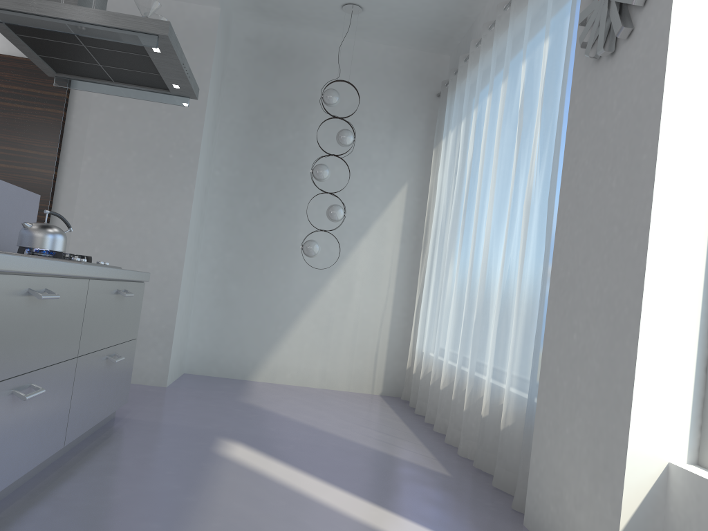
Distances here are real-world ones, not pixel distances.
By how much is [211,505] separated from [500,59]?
340 centimetres

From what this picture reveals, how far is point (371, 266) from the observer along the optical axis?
6.10 metres

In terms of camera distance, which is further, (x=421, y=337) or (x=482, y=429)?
(x=421, y=337)

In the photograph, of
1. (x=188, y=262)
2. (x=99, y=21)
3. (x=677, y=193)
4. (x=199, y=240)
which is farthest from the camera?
(x=199, y=240)

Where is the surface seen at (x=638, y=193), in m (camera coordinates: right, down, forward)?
(1.01, -0.26, 2.17)

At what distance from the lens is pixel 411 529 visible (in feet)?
8.26

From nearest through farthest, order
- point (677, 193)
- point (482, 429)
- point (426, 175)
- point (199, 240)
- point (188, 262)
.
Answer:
1. point (677, 193)
2. point (482, 429)
3. point (188, 262)
4. point (199, 240)
5. point (426, 175)

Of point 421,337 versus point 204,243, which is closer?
point 421,337

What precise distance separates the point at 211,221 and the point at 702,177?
4.63 metres

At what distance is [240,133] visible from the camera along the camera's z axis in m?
6.02

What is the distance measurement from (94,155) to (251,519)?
367 centimetres

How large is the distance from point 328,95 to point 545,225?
2822 millimetres

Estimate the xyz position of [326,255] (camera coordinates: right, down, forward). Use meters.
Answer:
(-0.27, -0.10, 6.06)

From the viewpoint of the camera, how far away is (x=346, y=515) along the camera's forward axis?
2.58 metres

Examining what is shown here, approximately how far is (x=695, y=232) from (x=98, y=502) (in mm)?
2406

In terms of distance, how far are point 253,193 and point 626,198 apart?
168 inches

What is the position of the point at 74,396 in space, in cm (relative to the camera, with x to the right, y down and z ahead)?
(-126, 59, 277)

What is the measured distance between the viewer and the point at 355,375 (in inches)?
238

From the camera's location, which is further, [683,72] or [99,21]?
[99,21]

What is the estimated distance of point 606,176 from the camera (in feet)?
7.94

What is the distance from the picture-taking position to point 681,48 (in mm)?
2112

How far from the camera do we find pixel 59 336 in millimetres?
2484

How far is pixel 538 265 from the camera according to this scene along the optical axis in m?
3.20
